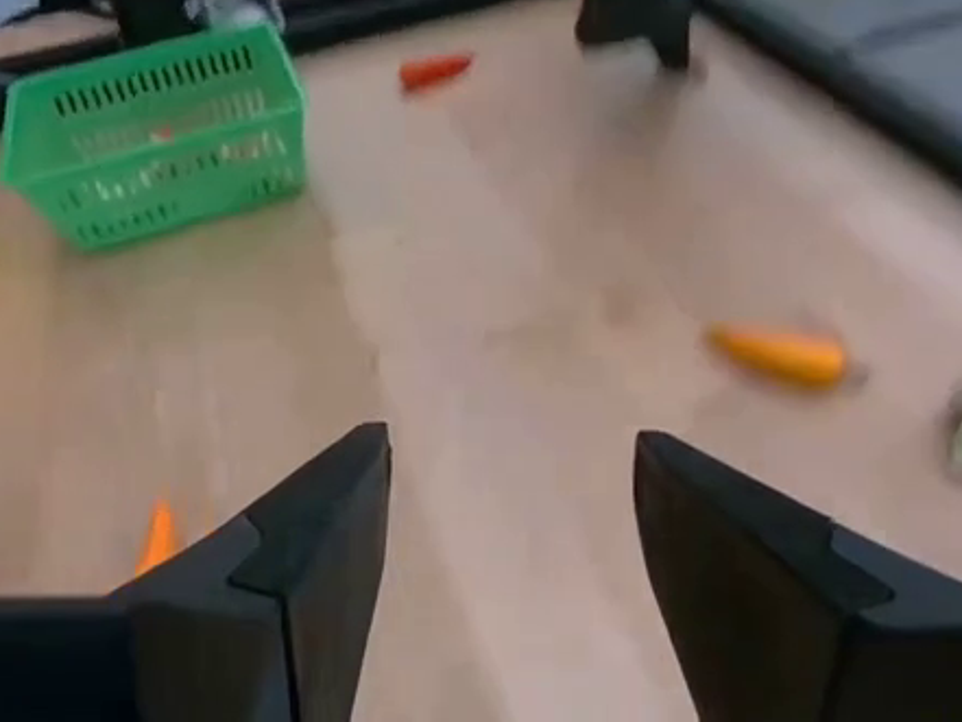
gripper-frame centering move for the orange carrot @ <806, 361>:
right by 126mm, then down by 50mm
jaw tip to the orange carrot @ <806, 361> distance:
207mm
